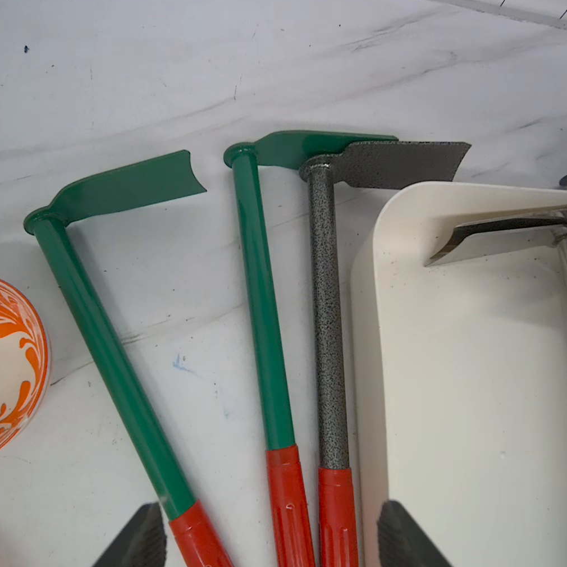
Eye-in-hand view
Fill the blank with right or left so the sentence is incorrect for the camera view: 'The gripper is not to the ___ of the speckled grey hoe @ column 329, row 315.'
left
Which side of centre would the green-shafted hoe @ column 106, row 345 appear on in a copy of this photo wrongly mirrored left-to-right twice, left or right?
left
Dragging the green-shafted hoe @ column 106, row 345 to the right in the image: toward the centre or away from the centre?
toward the centre
